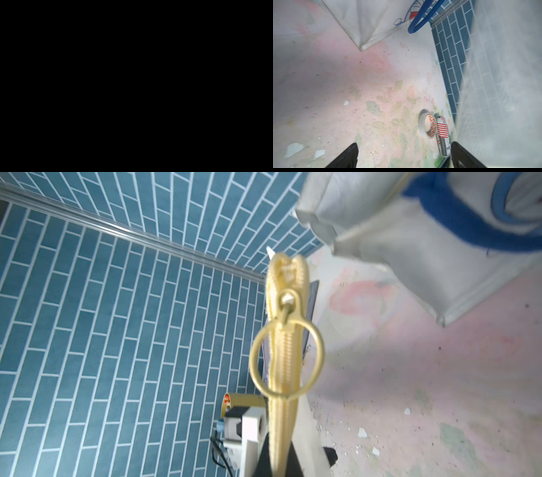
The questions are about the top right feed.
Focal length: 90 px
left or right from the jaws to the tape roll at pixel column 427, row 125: Right.
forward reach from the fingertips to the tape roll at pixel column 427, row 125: 22.9 centimetres.
